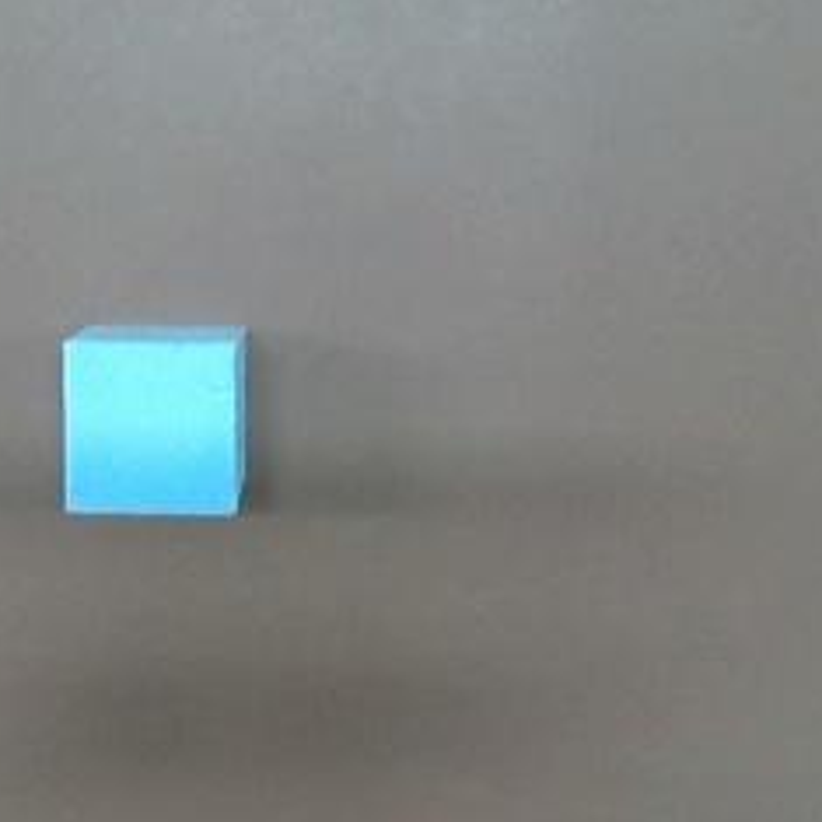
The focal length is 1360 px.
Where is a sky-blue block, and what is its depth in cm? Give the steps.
Pixel: (152, 390)
Endpoints: (155, 327), (155, 515)
Span in the image = 515 - 327 = 188 px
Real span ≈ 6.6 cm
Distance = focal length × real span / span in the image = 1360 × 6.6 / 188 = 47.7 cm
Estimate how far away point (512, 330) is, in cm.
51.2
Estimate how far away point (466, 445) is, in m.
0.523
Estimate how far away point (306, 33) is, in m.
0.486
